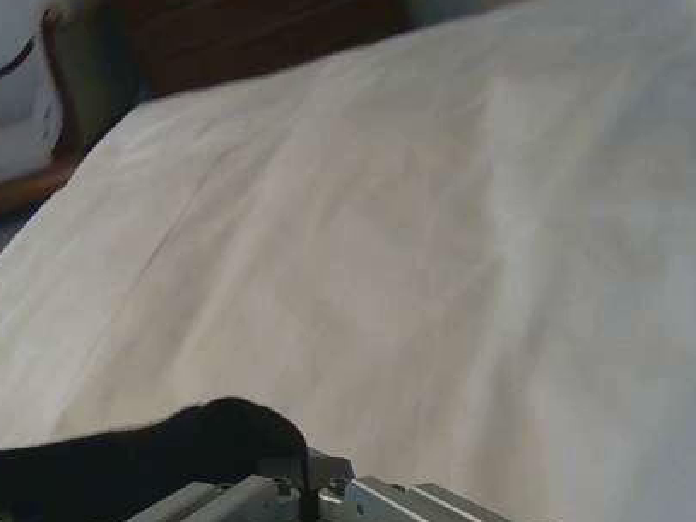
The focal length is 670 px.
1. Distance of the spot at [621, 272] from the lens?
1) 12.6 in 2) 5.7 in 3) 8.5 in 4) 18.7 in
4)
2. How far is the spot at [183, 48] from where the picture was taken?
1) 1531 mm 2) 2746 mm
2)
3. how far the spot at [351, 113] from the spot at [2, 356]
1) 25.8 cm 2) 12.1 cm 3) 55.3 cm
3)
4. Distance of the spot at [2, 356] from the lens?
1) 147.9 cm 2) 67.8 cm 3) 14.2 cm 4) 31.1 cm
2)
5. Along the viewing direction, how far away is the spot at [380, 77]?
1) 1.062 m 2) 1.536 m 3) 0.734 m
1)
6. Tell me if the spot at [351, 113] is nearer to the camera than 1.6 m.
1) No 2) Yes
2)
